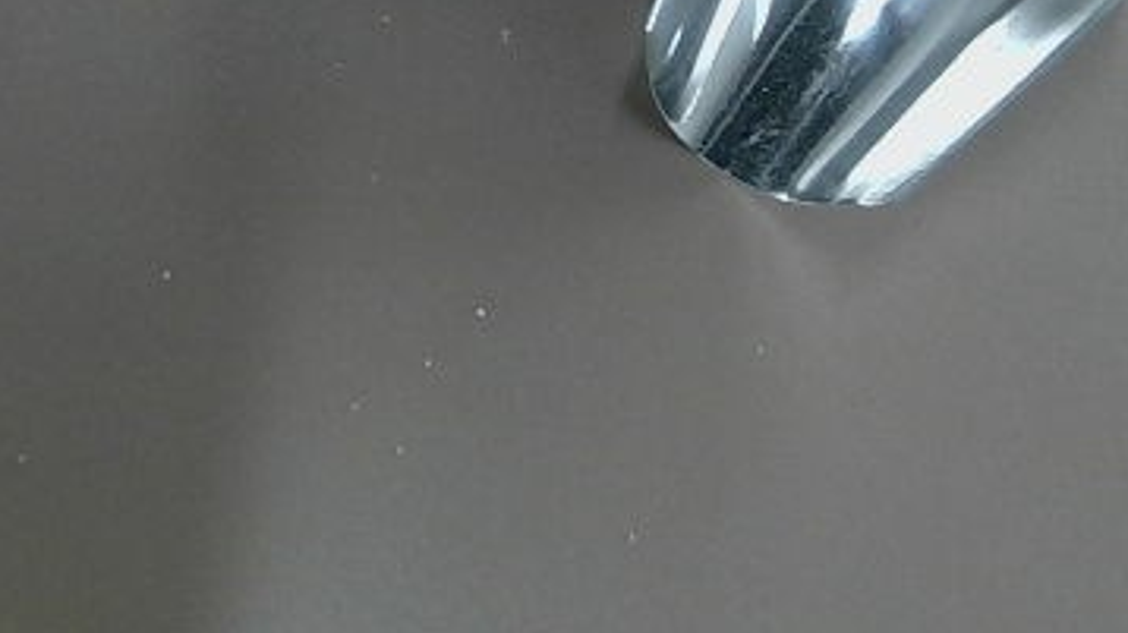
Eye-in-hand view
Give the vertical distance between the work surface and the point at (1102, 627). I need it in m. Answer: 0.000
